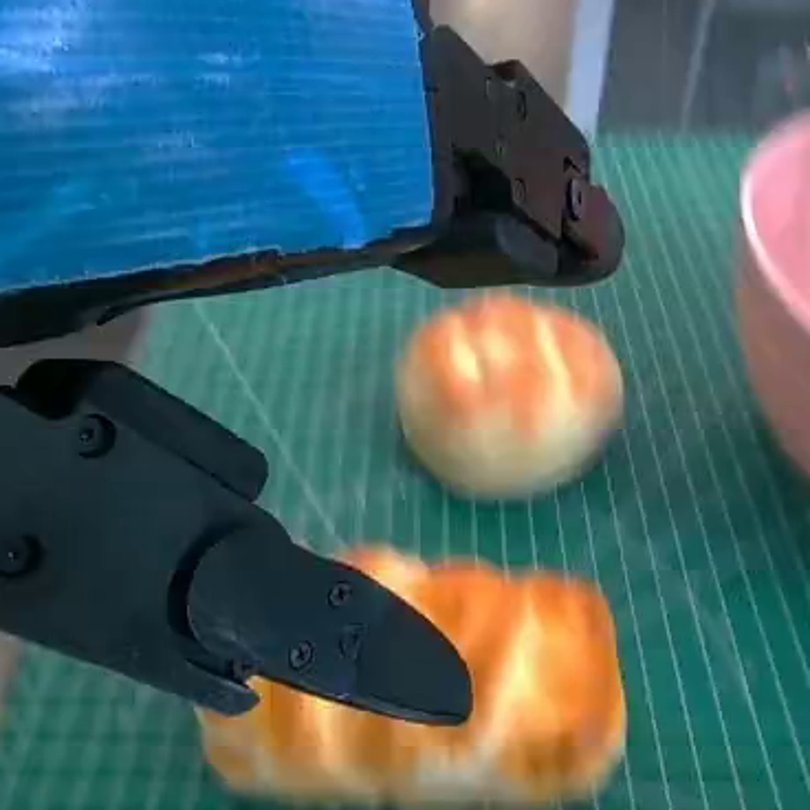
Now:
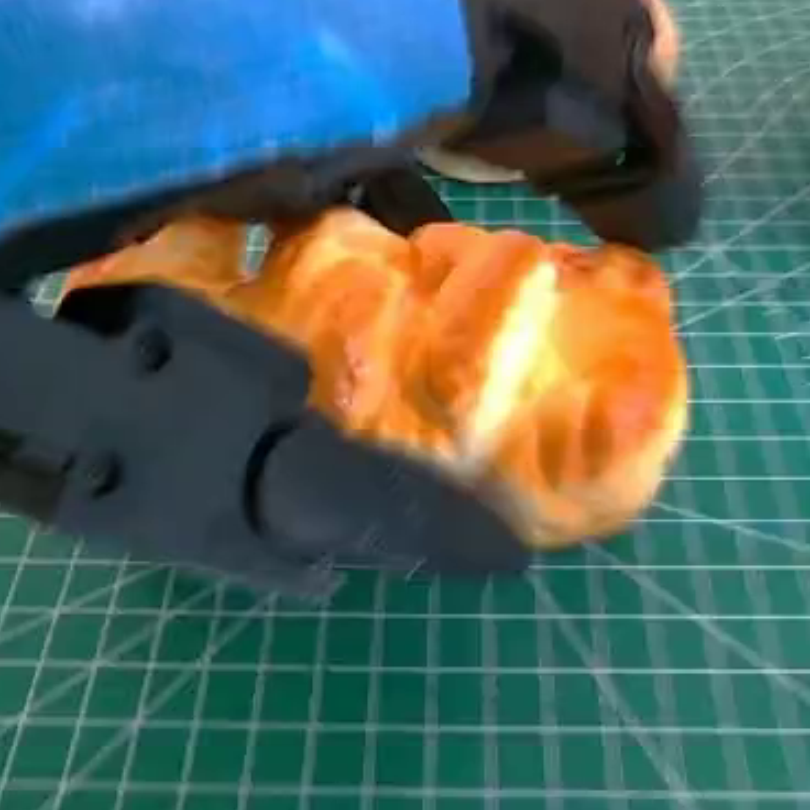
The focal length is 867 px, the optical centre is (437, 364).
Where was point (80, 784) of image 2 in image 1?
out of view
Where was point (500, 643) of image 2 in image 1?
out of view
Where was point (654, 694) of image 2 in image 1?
out of view
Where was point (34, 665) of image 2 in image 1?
out of view
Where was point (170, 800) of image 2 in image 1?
out of view
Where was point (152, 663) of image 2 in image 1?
out of view
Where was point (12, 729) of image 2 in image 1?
out of view
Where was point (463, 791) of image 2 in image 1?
out of view
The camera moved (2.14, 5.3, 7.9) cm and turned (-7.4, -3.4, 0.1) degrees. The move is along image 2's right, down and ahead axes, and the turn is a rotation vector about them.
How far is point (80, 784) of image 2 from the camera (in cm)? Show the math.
In image 1: out of view, so can't triangulate
Estimated depth ≈ 13.2 cm
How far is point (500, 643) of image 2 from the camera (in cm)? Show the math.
In image 1: out of view, so can't triangulate
Estimated depth ≈ 14.5 cm
